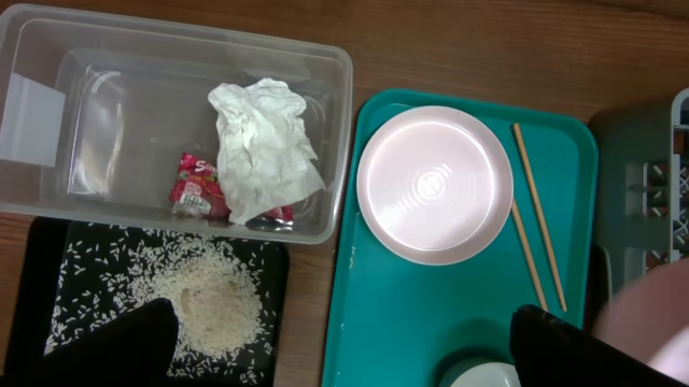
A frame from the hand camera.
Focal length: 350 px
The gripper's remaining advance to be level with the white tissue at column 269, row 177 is 274 mm.
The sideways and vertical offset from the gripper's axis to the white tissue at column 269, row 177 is 82 mm to the left and 77 mm down.
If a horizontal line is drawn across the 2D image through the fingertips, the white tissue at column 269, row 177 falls above it.
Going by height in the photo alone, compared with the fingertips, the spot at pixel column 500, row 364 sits lower.
